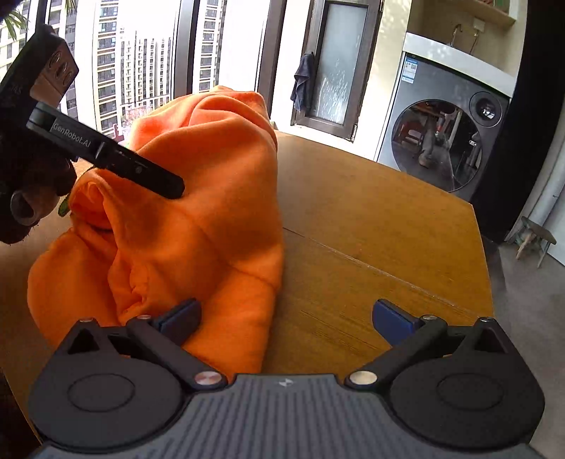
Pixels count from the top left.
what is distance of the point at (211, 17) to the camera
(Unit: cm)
109.6 centimetres.
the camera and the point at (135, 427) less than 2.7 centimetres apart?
No.
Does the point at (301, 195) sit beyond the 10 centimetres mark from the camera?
Yes.
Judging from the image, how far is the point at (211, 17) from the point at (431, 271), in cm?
169.0 centimetres.
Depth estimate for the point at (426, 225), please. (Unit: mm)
325 millimetres.
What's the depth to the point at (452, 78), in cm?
94.4 centimetres.
